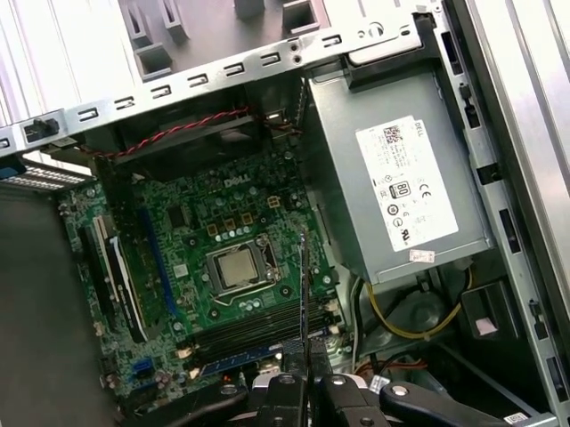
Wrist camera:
Figure out the length of the white tag at pixel (401, 162).
Answer:
7.7 centimeters
Would the processor socket at pixel (242, 267) go between two walls 10 centimeters apart? Write 1 for yes and 0 for no.
Answer:
1
quick check: the processor socket at pixel (242, 267) or the white tag at pixel (401, 162) closer to cam?
Answer:
the white tag
Measure the width of the white tag at pixel (401, 162) from the image.
Answer:
4.2 centimeters
